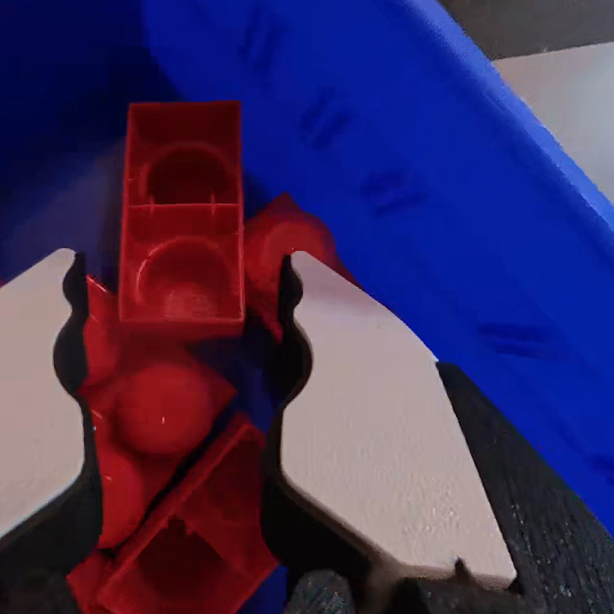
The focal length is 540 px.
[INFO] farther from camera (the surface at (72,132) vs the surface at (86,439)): the surface at (72,132)
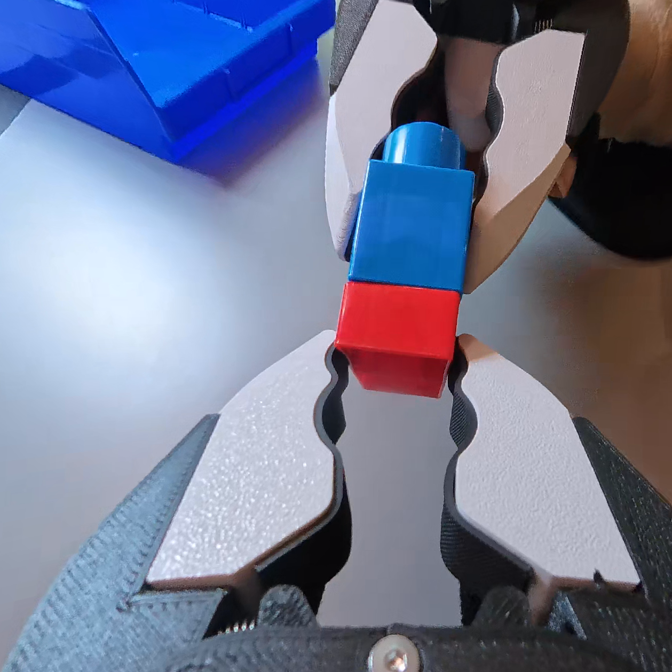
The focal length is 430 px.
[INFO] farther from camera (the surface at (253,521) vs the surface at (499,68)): the surface at (499,68)
